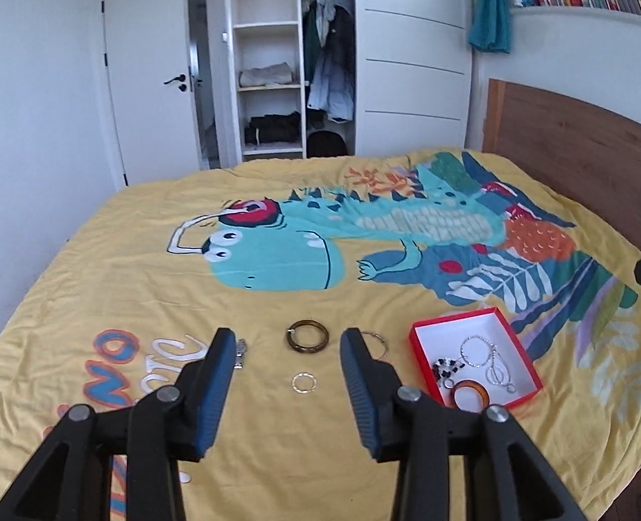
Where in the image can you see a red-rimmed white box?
[423,335]

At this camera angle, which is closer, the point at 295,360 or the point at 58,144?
the point at 295,360

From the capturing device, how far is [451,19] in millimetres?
1246

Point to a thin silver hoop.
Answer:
(377, 340)

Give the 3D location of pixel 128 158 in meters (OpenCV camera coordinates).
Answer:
(-1.466, -0.795, 1.943)

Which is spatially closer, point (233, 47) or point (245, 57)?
point (233, 47)

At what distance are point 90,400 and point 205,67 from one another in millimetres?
2044

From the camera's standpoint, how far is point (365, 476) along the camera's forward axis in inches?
13.39

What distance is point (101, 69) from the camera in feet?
4.982

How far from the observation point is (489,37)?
1076mm

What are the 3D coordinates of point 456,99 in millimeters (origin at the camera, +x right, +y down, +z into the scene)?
(844, -954, 1548)

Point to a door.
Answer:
(153, 83)

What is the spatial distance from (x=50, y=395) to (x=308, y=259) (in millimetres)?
652

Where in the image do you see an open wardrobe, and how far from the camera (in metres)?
(287, 58), 1.690 metres

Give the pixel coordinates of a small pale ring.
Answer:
(304, 383)

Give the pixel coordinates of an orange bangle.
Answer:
(470, 393)

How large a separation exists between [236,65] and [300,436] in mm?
1690

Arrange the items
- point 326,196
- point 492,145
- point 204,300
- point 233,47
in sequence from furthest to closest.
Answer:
point 492,145
point 233,47
point 326,196
point 204,300

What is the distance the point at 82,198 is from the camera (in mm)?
1620

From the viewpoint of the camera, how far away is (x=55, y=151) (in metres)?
1.289

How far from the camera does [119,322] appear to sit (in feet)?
1.750

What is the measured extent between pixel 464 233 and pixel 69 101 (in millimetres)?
2352

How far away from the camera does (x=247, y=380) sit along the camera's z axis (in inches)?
18.54
